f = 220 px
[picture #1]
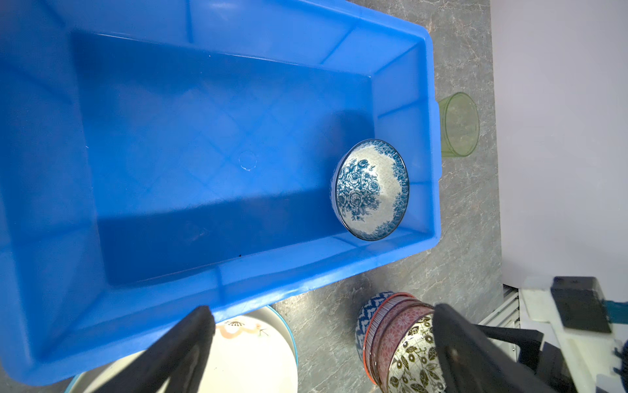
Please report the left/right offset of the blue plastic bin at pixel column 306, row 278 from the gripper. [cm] left 0.9 cm
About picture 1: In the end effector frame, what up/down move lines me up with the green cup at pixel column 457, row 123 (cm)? up 3.1 cm
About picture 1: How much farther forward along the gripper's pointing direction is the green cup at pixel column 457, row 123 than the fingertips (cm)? 24.4 cm
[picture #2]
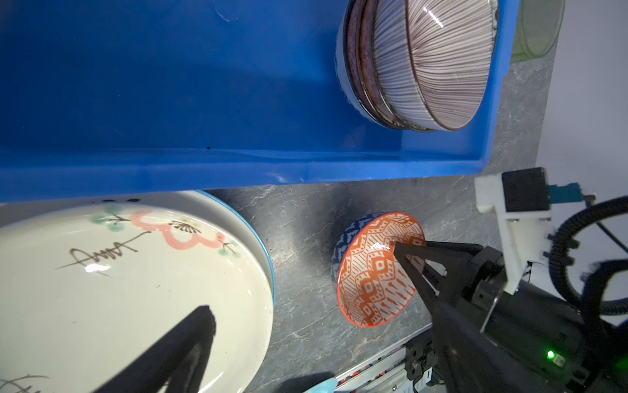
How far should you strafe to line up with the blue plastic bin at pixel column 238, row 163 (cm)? left 3.7 cm
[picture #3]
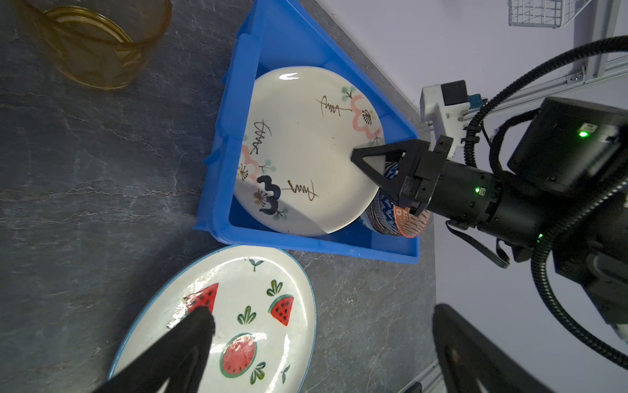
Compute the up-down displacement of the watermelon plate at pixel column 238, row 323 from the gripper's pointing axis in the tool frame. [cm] down 13.5 cm
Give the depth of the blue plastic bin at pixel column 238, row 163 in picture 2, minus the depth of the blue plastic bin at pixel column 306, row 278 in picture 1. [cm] -8.9 cm
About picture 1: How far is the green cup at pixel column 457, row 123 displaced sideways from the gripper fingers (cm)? right 19.3 cm
